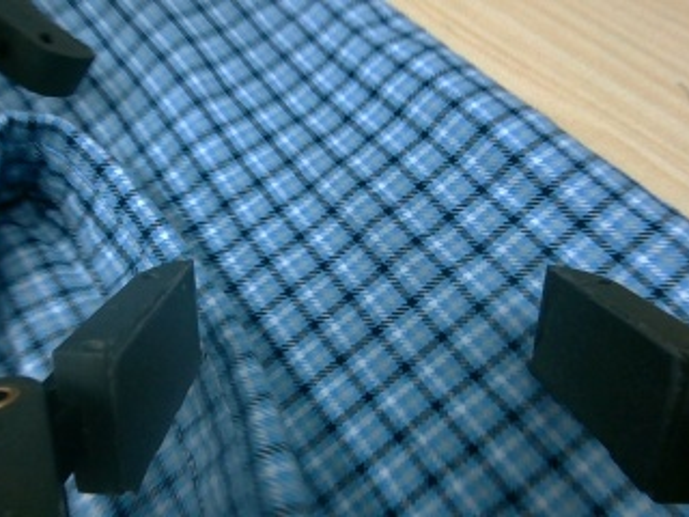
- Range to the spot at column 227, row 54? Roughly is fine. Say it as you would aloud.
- one hundred forty-five millimetres
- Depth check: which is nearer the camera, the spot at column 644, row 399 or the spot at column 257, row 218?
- the spot at column 644, row 399
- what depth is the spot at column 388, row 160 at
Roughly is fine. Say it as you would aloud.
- one hundred twenty-eight millimetres
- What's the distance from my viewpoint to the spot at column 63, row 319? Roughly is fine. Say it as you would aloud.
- one hundred eight millimetres
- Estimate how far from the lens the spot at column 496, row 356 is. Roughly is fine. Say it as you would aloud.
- one hundred seven millimetres
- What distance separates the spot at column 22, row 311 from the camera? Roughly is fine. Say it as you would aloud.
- one hundred eight millimetres
